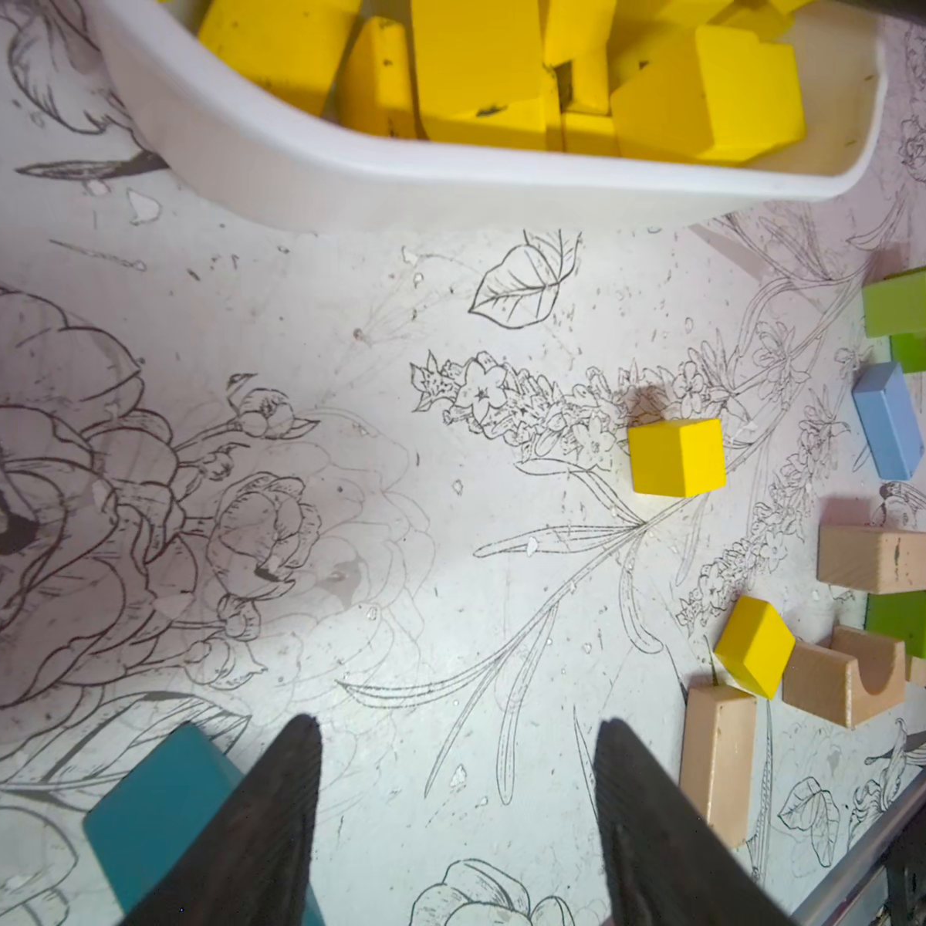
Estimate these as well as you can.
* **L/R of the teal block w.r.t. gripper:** Left
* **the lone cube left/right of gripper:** Right
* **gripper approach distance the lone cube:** 0.11 m
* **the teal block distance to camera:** 0.12 m
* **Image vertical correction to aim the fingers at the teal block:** Down
